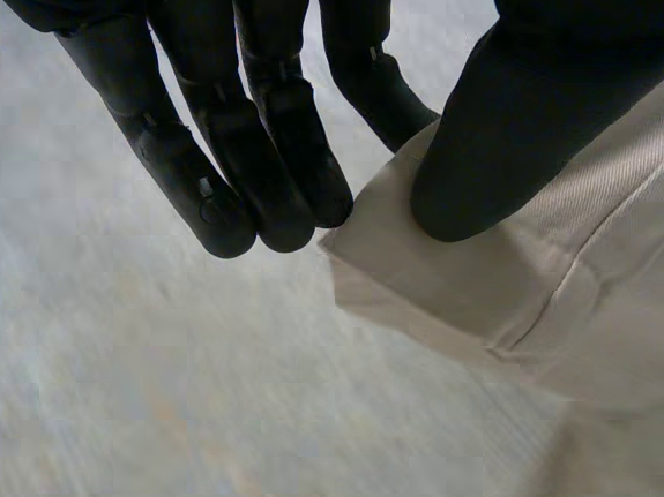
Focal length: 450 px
(1) Checking: how far is the spot at (293,362) from my camera right now (cm)? Round it. Just the number.
Solution: 57
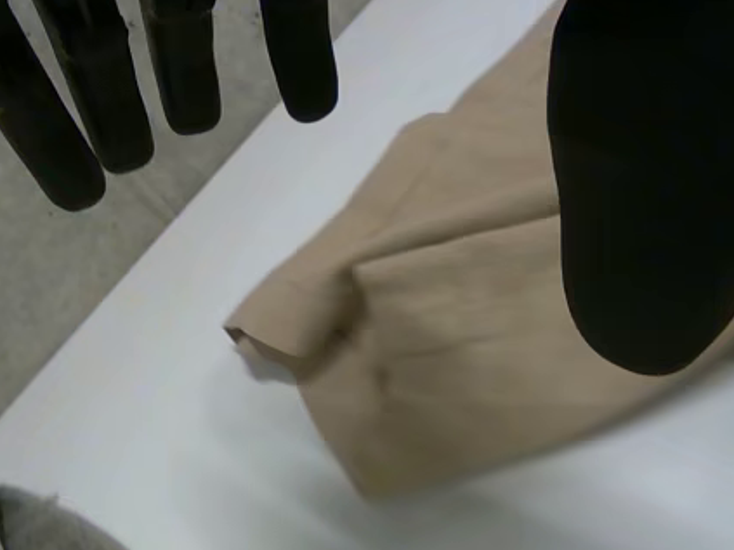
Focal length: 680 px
(2) Checking: how far is the spot at (250,405) from my camera right now (cm)? Round it. Just the number.
Solution: 35
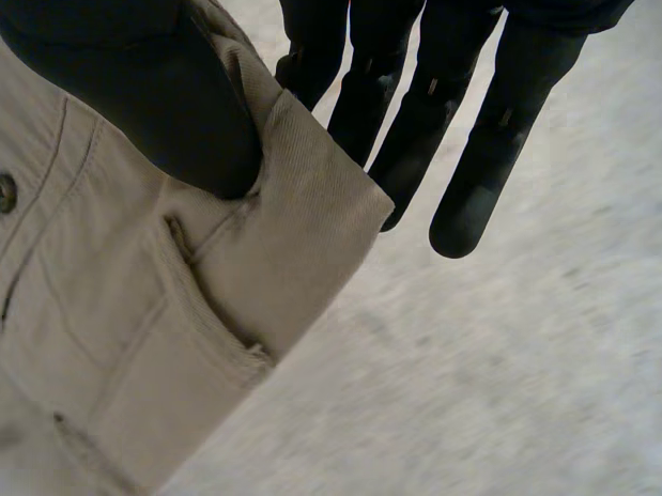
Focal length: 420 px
(3) Checking: how far is the spot at (590,181) from my camera right now (cm)? Round it. Just the number.
Solution: 63
